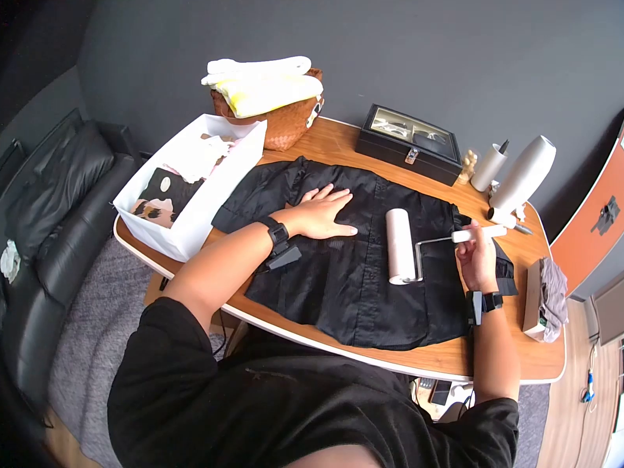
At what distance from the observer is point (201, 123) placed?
22.25 inches

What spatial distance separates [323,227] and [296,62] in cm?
42.7

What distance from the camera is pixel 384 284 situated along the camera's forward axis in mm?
453

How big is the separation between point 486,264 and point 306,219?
0.361m

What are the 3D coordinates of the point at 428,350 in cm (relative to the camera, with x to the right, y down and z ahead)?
(20.9, 21.9, 37.2)

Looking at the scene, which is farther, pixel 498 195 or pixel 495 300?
pixel 498 195

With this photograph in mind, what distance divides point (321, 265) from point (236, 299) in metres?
0.172

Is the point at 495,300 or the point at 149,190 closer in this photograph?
the point at 495,300

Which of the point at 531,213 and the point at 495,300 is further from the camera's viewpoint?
the point at 531,213

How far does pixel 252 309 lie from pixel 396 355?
26.4 centimetres

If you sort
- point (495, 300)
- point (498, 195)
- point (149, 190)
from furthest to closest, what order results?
point (498, 195), point (149, 190), point (495, 300)

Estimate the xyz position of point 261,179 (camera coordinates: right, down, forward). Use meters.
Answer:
(-0.121, -0.127, 0.549)

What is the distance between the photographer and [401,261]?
0.439 metres

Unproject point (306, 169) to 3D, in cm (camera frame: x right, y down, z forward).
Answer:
(-1.5, -16.0, 58.4)

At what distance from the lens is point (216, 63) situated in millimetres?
460

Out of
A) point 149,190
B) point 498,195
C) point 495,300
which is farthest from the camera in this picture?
point 498,195

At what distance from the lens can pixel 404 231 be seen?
1.570ft

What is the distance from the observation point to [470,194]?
649 millimetres

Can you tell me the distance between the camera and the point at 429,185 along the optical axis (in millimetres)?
626

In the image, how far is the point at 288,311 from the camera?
40.4 cm

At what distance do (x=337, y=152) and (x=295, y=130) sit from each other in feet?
0.460

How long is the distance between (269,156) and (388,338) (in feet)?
1.780

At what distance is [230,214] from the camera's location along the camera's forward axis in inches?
19.51
